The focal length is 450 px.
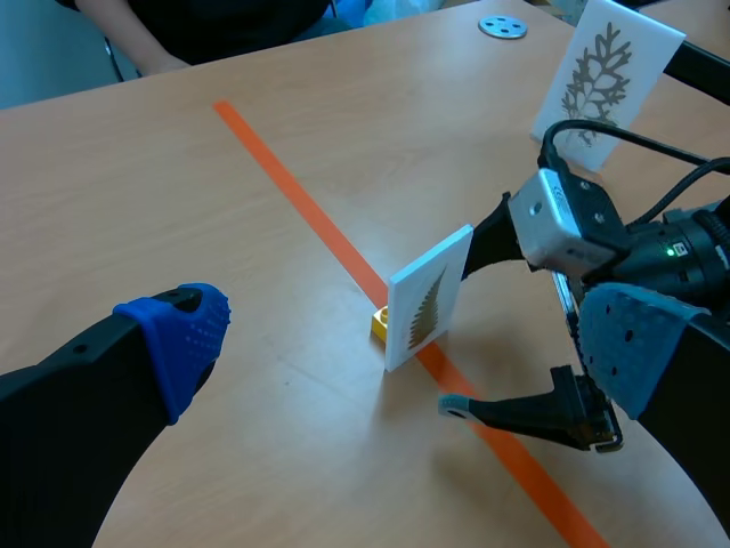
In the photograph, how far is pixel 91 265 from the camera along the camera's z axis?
14.55 inches

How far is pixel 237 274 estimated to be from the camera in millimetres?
373

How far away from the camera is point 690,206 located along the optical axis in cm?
47.1

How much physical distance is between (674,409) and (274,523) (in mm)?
245

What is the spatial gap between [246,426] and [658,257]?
10.25 inches

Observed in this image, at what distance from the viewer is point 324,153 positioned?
0.47m

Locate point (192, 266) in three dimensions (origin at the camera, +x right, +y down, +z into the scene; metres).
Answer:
(-0.148, -0.014, 0.375)

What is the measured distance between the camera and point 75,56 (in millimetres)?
901

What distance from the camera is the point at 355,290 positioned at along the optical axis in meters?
0.37

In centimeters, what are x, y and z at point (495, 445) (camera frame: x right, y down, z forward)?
(8.5, 11.0, 30.0)

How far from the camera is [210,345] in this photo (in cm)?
10.4

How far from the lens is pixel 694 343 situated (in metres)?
0.08

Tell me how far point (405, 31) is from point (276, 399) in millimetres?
584

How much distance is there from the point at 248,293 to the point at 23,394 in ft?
1.00

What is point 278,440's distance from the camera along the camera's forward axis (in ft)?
0.97

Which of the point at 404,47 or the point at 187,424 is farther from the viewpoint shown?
the point at 404,47

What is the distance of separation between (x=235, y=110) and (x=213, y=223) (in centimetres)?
18.0

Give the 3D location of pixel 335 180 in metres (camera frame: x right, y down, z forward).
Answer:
(-0.033, -0.102, 0.450)

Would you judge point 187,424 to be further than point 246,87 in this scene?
No

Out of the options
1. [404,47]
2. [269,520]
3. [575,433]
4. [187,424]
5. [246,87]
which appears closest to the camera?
[575,433]

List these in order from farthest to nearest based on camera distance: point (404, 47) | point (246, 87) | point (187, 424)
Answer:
point (404, 47), point (246, 87), point (187, 424)

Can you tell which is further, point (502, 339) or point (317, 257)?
point (317, 257)

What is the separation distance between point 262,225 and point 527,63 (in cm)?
46.8
